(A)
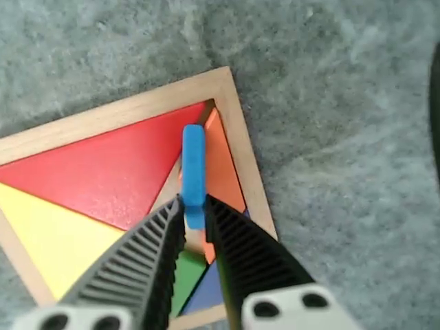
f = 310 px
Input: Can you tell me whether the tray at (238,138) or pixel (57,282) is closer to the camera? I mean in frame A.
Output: The closer one is the tray at (238,138).
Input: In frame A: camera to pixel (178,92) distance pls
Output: Estimated at 12.4 cm.
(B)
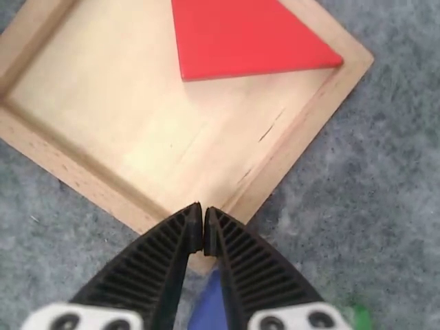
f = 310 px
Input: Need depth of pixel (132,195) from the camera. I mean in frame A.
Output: It's about 14.0 cm away.
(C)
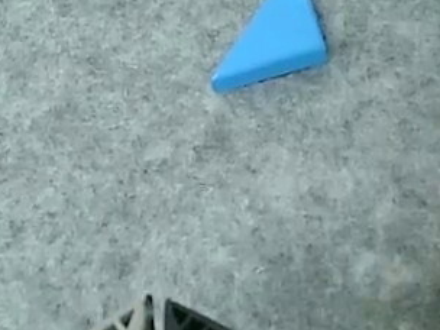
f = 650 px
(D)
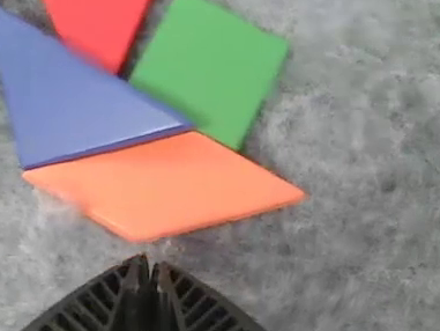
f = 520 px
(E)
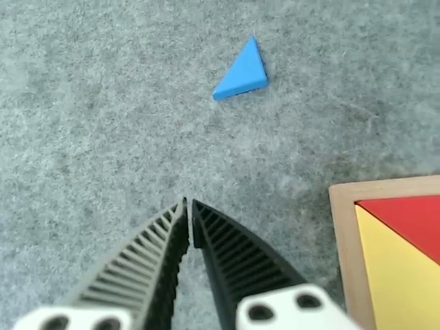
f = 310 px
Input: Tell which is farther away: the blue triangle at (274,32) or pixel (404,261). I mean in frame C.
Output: I think the blue triangle at (274,32).
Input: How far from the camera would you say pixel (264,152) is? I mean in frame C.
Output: The camera is 18.1 cm from pixel (264,152).
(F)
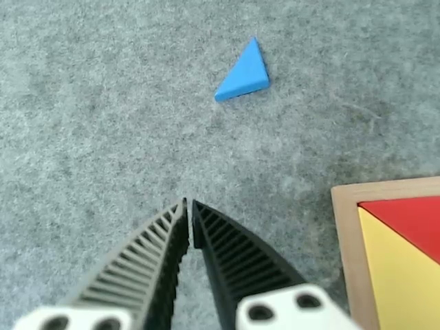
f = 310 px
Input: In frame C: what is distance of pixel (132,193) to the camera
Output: Its depth is about 18.4 cm.
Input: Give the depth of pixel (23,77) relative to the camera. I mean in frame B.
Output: It's roughly 12.7 cm from the lens.
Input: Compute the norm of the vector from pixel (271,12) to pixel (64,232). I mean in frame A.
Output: Around 13.1 cm.
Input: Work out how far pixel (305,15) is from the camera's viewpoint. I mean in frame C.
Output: The depth is 18.8 cm.
